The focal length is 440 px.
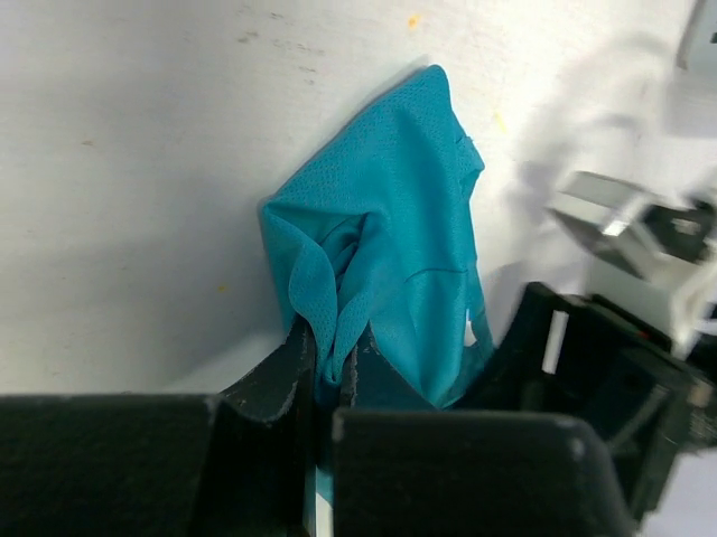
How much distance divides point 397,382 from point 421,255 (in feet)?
0.326

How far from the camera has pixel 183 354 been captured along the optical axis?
0.142 meters

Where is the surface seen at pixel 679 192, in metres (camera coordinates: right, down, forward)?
(0.313, -0.076, 0.420)

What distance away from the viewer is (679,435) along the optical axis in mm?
177

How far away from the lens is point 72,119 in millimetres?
99

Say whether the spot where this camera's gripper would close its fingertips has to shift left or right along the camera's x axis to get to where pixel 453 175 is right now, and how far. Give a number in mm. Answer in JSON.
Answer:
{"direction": "right", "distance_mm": 43}

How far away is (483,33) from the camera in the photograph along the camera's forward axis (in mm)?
171

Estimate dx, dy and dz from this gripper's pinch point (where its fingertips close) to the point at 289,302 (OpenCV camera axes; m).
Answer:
(-0.017, -0.007, 0.000)

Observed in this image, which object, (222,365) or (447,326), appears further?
(447,326)

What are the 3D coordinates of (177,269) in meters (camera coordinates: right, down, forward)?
(-0.053, -0.001, 0.130)

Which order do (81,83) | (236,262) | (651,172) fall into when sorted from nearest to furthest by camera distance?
(81,83), (236,262), (651,172)

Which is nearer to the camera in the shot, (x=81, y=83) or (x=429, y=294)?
(x=81, y=83)

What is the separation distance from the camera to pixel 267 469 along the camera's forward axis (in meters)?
0.052

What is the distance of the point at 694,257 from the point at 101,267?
0.215 meters

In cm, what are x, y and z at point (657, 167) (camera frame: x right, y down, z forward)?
(24.4, -8.5, 35.2)

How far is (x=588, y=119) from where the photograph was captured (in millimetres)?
251

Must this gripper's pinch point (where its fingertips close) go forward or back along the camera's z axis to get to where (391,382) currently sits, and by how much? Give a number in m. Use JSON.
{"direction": "back", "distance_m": 0.062}

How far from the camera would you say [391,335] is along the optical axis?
175 millimetres

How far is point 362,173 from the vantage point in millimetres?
149

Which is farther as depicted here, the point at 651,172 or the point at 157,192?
the point at 651,172

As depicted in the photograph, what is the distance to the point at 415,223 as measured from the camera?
17.3 centimetres

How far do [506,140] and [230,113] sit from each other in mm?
139

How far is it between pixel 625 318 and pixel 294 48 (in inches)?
7.15

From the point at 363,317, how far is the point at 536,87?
0.149m

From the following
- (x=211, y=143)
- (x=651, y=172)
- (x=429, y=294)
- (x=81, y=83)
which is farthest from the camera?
(x=651, y=172)

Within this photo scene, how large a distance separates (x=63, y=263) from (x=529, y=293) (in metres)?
0.204

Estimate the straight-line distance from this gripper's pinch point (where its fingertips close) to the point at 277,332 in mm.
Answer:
29
